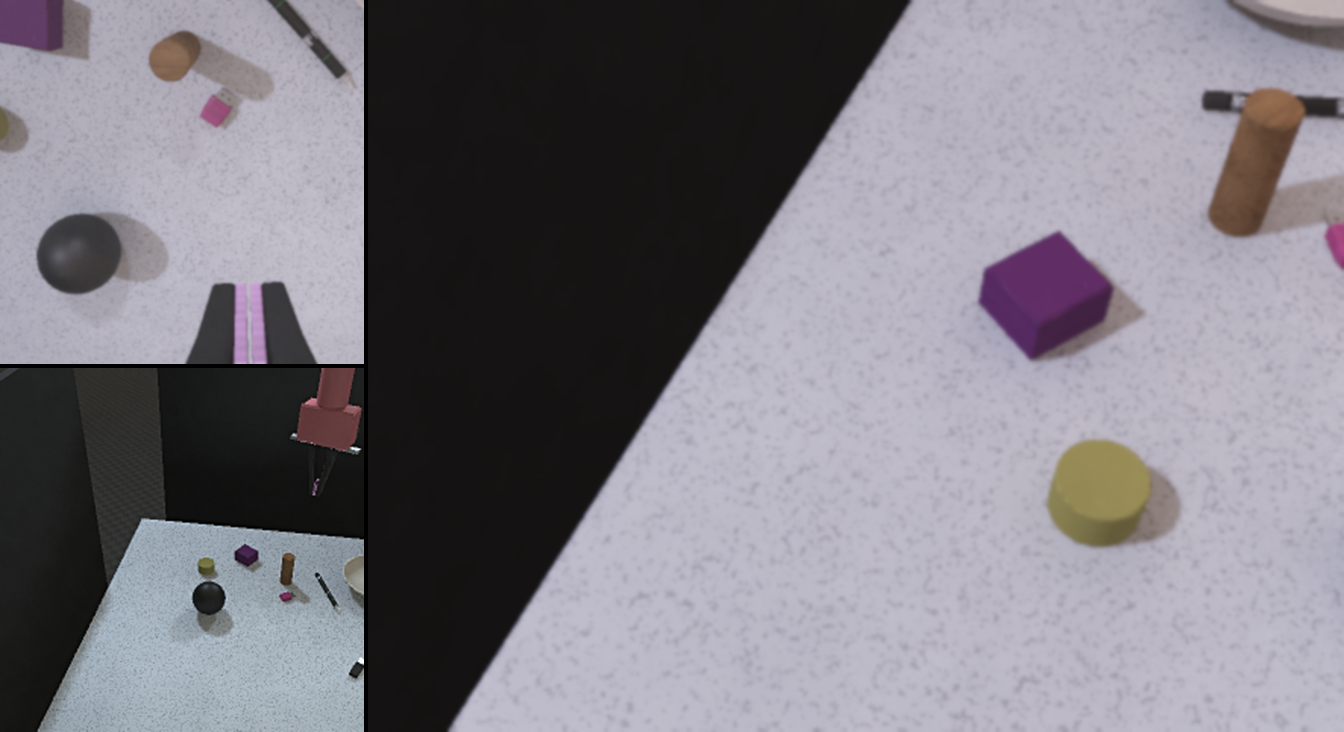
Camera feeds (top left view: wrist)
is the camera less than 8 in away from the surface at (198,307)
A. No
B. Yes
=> A.
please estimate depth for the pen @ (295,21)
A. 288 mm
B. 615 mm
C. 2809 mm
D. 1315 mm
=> A.
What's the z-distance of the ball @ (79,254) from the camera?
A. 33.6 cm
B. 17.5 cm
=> A.
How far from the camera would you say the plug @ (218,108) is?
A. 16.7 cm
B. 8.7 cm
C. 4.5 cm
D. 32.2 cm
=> D.
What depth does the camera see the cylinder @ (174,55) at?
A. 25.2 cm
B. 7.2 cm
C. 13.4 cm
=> A.
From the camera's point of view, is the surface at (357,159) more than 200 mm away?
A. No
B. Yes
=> B.
